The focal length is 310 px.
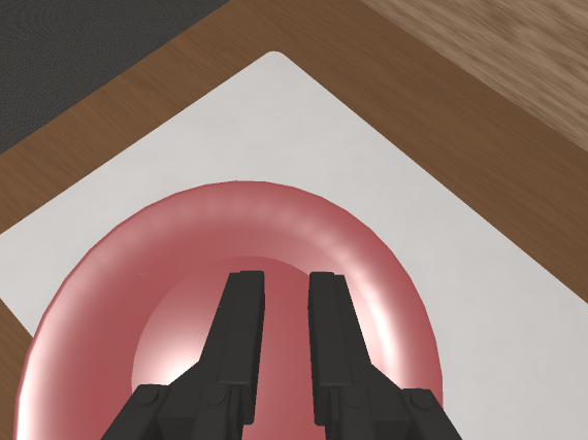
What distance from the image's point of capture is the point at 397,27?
370 mm

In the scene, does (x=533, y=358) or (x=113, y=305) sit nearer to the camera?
(x=113, y=305)

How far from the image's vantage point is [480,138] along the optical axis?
1.080ft

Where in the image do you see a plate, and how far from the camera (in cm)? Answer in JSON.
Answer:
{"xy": [171, 304], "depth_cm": 22.8}

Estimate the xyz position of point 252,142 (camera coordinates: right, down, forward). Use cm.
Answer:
(-3.9, -7.2, 28.8)

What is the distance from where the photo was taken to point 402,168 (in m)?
0.302

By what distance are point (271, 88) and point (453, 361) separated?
292 mm

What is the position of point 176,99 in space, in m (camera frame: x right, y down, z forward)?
(-0.111, -0.115, 0.292)

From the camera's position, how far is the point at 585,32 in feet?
1.212

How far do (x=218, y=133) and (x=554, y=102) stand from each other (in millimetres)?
471

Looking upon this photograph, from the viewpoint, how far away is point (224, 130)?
0.944 ft

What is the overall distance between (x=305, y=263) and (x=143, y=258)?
121mm

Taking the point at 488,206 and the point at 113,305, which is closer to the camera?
the point at 113,305

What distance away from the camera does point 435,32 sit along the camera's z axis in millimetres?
470

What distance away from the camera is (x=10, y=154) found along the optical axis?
0.826ft

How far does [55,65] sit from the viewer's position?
1.096 meters

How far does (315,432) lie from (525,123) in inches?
14.64

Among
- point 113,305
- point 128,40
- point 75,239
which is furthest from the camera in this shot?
point 128,40
